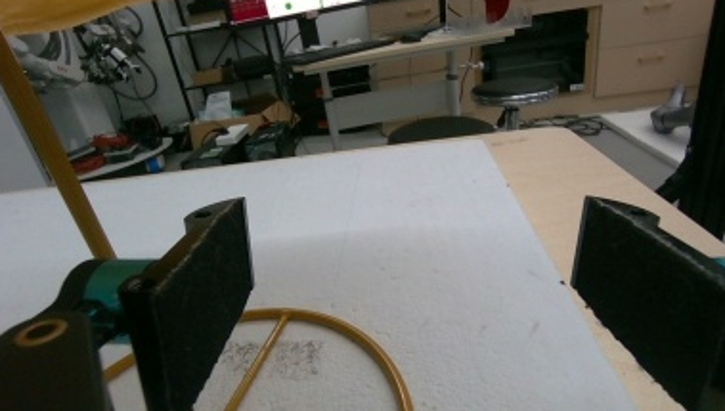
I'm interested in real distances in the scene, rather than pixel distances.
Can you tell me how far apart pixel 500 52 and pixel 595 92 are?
62.0 centimetres

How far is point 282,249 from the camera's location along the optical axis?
28.6 cm

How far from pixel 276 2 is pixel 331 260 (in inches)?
65.34

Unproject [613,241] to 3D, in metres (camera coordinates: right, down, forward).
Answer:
(0.054, 0.008, 0.088)

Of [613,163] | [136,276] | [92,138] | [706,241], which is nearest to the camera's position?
[136,276]

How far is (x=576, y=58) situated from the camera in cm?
245.2

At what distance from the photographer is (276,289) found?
9.65 inches

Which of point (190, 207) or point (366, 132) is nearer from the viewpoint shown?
point (190, 207)

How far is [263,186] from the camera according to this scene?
1.331ft

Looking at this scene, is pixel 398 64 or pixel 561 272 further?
pixel 398 64

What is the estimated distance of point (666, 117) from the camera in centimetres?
188.0

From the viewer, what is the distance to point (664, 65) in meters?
2.344

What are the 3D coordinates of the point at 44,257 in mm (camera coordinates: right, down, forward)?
(-256, 42, 336)

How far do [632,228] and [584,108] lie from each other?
279.0 cm

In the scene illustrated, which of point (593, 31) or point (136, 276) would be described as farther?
point (593, 31)

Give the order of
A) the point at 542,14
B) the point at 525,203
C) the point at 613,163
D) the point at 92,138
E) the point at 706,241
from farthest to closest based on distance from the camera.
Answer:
the point at 92,138 → the point at 542,14 → the point at 613,163 → the point at 525,203 → the point at 706,241

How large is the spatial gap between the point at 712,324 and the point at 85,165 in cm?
301.0

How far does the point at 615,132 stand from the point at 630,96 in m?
0.435

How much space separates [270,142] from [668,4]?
226.2 cm

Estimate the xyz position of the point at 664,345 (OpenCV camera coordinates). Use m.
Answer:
(0.055, 0.025, 0.074)

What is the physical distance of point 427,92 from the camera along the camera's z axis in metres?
1.933

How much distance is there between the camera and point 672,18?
2.245 metres

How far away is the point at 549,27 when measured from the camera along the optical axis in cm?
239.3
